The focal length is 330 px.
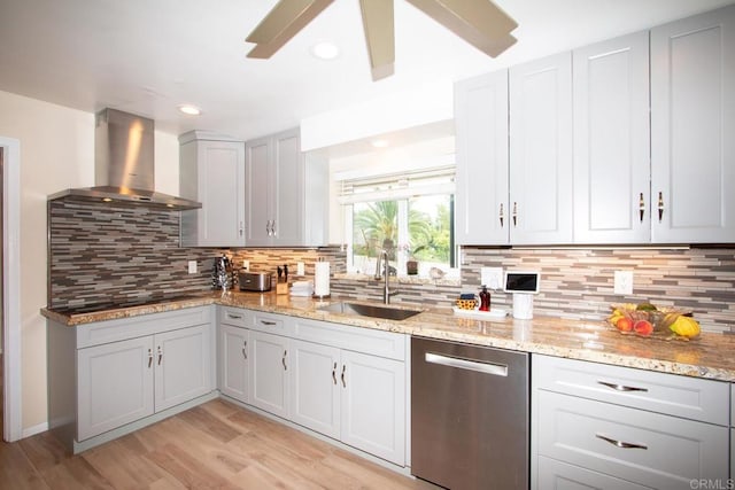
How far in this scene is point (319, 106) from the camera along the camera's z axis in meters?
2.51

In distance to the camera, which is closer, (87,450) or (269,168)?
(87,450)

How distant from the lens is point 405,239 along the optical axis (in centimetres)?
281

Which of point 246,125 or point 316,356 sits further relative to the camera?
point 246,125

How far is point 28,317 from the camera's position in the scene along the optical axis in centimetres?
238

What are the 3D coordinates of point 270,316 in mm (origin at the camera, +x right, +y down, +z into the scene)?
(-736, 540, 2529)

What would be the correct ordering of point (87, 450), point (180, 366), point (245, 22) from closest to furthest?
point (245, 22) → point (87, 450) → point (180, 366)

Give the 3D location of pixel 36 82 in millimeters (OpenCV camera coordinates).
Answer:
(-2131, -1049, 2146)

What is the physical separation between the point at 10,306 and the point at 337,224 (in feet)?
7.89

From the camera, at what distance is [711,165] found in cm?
146

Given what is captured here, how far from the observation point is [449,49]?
178cm

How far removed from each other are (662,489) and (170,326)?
3.04m

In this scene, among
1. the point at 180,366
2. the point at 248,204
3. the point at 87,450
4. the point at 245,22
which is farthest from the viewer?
the point at 248,204

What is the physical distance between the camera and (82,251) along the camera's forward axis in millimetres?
2639

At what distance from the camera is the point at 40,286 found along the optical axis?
2439mm

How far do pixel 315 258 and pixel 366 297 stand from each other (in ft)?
2.26

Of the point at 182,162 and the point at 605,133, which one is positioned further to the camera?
the point at 182,162

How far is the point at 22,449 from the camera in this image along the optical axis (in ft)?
7.33

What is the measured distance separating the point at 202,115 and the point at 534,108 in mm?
2435

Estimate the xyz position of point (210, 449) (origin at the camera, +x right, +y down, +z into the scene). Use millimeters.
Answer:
(-1049, 1368, 2232)

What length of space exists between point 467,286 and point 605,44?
1.55 m

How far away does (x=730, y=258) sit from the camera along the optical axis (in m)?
1.66

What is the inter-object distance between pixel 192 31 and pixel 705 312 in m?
2.94
